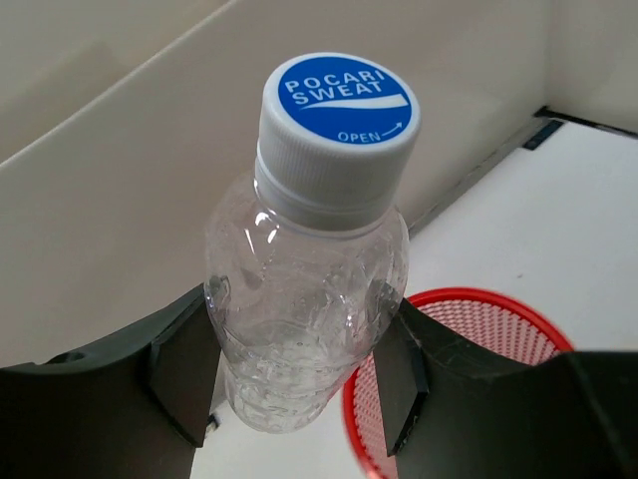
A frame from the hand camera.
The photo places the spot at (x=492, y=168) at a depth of 874 mm.
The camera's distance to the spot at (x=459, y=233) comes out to 801 mm.
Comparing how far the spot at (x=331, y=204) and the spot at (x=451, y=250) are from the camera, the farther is the spot at (x=451, y=250).
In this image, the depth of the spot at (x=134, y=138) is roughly 481 mm.
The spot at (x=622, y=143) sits 774 mm from the camera.
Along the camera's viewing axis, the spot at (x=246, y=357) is 112 mm out.
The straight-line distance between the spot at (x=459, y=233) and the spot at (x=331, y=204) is 779 mm.
